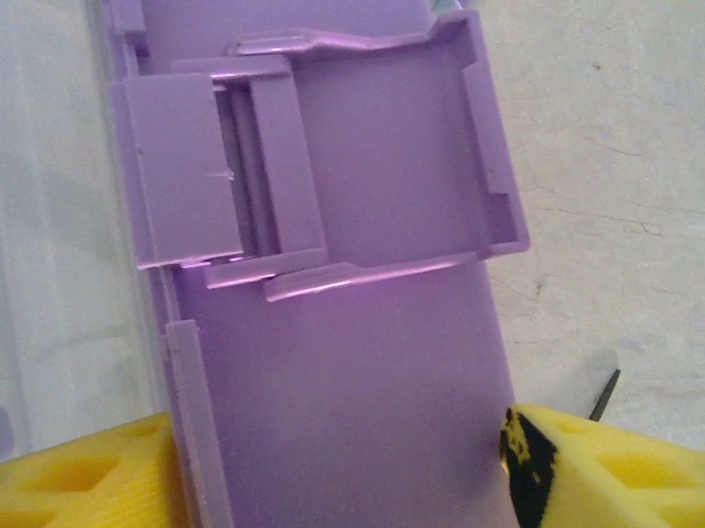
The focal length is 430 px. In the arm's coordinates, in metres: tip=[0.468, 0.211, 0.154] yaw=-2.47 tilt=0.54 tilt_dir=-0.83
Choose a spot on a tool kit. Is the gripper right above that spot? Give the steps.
Tool kit: at (354, 330)
Spot straight below the gripper: (354, 428)
Offset right in the picture ≈ 0.000 m
Offset up in the picture ≈ 0.021 m
Picture right, in the arm's axes = (cos(yaw), sin(yaw)) = (cos(-2.47), sin(-2.47)) = (-0.783, -0.622)
Picture up, in the arm's axes = (-sin(yaw), cos(yaw)) = (0.622, -0.783)
Move = offset right × picture right + offset up × picture up = 0.000 × (-0.783, -0.622) + 0.021 × (0.622, -0.783) = (0.013, -0.016) m
Target = tip + move = (0.468, 0.211) + (0.013, -0.016) = (0.481, 0.195) m
Length of the move = √(0.013² + (-0.016)²) = 0.021 m
Lined up (within 0.02 m)? 0.021 ≥ 0.02, so no
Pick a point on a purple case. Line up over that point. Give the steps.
Purple case: at (365, 384)
Spot straight below the gripper: (354, 428)
Offset right in the picture ≈ 0.002 m
Offset up in the picture ≈ 0.010 m
Picture right, in the arm's axes = (cos(yaw), sin(yaw)) = (cos(-2.47), sin(-2.47)) = (-0.783, -0.622)
Picture up, in the arm's axes = (-sin(yaw), cos(yaw)) = (0.622, -0.783)
Move = offset right × picture right + offset up × picture up = 0.002 × (-0.783, -0.622) + 0.010 × (0.622, -0.783) = (0.005, -0.009) m
Target = tip + move = (0.468, 0.211) + (0.005, -0.009) = (0.473, 0.202) m
Length of the move = √(0.005² + (-0.009)²) = 0.010 m
Lined up before the move (within 0.02 m)? 0.010 < 0.02, so yes
